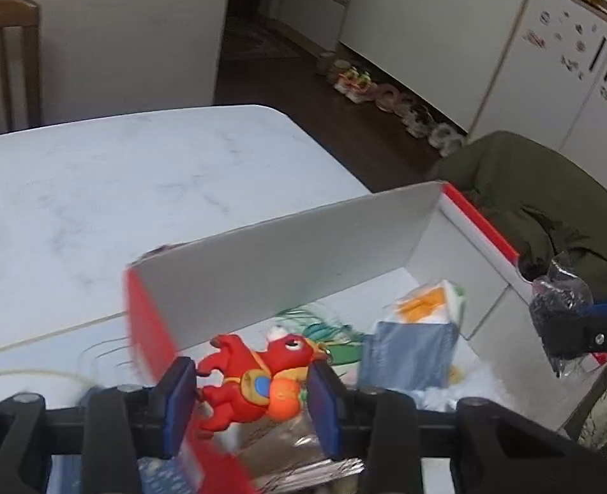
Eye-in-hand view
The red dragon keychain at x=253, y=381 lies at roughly 0.15 m from the camera.
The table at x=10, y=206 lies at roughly 0.41 m from the camera.
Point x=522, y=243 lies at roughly 0.73 m from the camera.
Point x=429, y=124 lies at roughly 2.28 m from the camera.
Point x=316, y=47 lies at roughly 2.73 m from the camera.
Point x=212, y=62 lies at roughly 1.35 m from the camera.
